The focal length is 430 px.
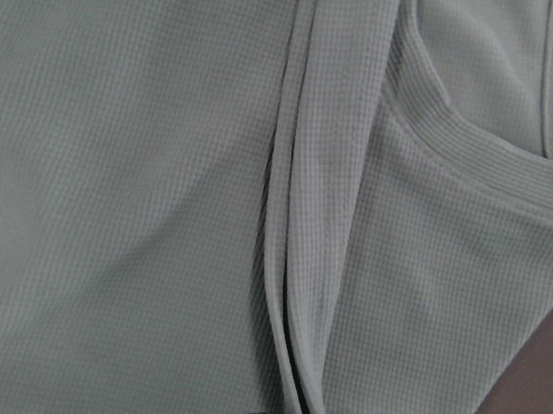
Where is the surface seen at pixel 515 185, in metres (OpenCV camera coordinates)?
(0.092, -0.009, 0.166)

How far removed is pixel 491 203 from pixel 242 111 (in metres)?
0.103

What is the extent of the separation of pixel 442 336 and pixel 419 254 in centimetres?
3.4

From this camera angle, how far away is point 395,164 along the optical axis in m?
0.166

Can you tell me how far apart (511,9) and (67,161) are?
179 mm

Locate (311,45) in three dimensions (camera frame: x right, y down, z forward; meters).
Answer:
(0.013, -0.061, 0.163)

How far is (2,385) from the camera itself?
0.539 feet

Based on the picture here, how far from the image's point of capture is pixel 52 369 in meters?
0.165

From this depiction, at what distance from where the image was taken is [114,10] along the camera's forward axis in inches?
6.41

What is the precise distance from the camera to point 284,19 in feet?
0.538

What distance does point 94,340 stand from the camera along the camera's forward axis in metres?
0.165

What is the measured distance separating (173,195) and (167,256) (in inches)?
0.93

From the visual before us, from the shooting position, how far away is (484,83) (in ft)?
0.540

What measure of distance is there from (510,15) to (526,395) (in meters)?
0.151

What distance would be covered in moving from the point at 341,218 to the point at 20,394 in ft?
0.458

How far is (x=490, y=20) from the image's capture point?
0.538 ft

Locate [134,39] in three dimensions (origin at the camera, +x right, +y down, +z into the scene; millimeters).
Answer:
(-53, -63, 164)

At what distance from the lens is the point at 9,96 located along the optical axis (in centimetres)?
16.4
